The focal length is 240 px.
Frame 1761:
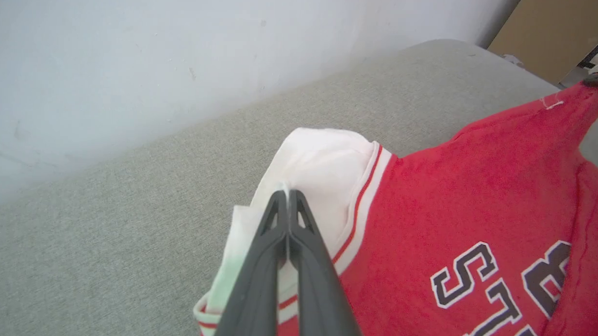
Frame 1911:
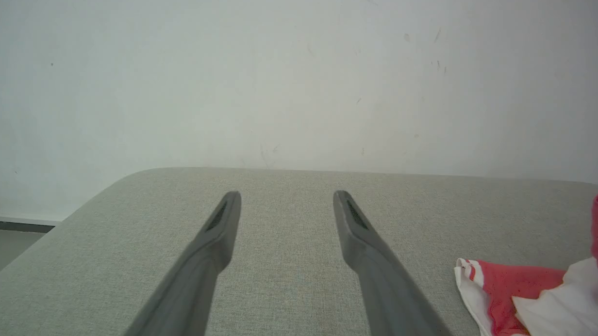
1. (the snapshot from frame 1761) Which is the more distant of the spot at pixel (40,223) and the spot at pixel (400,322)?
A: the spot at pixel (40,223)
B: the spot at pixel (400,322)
A
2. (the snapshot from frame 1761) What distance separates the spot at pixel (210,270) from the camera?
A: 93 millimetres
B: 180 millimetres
B
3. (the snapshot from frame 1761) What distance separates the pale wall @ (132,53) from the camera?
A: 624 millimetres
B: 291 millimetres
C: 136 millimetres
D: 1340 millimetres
B
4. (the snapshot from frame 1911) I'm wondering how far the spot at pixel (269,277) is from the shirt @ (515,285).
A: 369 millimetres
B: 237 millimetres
B
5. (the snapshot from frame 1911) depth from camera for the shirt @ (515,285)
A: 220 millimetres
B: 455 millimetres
A
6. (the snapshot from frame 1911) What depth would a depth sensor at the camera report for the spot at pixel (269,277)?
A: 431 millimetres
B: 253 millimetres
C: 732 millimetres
B
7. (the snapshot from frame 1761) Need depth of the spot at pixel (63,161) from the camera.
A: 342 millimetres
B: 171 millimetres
A
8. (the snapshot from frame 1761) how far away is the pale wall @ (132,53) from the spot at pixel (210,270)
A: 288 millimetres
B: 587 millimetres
A
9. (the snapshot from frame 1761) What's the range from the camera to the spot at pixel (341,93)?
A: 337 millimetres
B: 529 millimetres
A
